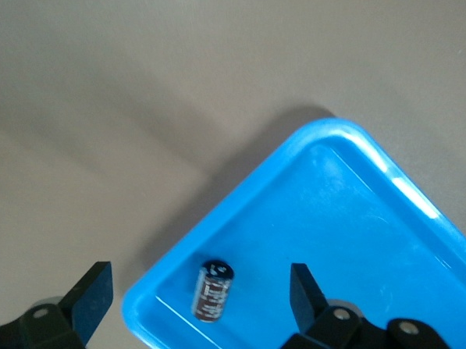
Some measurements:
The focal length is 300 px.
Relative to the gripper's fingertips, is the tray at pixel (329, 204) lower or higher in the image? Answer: The tray at pixel (329, 204) is higher in the image.
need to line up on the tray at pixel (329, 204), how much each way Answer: 10.4 cm to the right and 2.0 cm up should do it.
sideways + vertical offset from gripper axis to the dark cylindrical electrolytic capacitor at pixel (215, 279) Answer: The alignment correction needed for the dark cylindrical electrolytic capacitor at pixel (215, 279) in the gripper's own frame is 0.6 cm to the right and 4.1 cm down.
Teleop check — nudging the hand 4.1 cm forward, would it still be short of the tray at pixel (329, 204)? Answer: yes
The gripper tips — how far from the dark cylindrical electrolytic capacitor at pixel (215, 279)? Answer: roughly 9.6 cm
